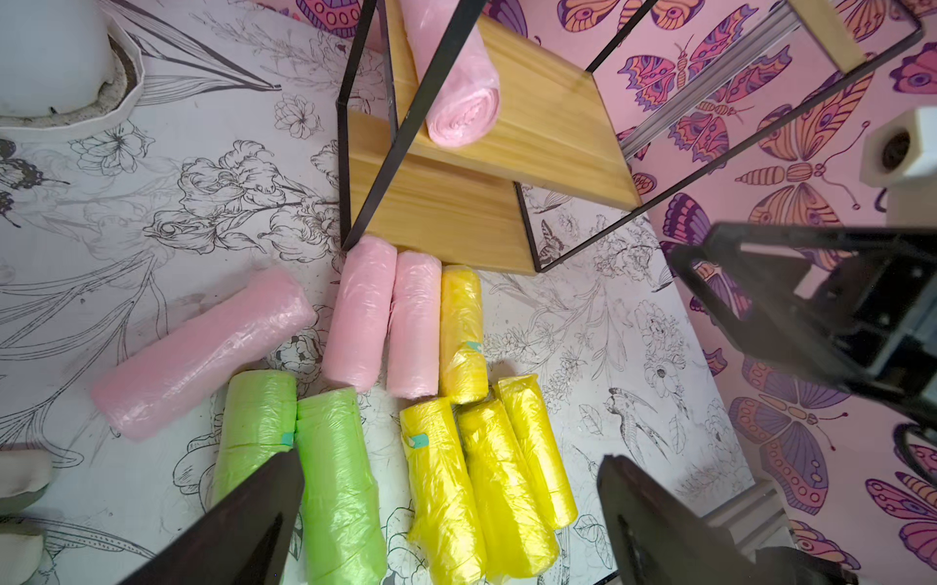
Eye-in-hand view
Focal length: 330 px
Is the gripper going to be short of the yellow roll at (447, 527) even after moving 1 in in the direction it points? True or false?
True.
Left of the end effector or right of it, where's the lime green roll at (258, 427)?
left
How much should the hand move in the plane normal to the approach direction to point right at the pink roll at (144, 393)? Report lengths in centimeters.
left by 19.9, down by 6.5
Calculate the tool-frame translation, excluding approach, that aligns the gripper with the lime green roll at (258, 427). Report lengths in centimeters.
left by 13.5, down by 9.7
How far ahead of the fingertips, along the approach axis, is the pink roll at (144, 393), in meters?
0.098
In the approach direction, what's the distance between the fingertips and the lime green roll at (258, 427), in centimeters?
10.0
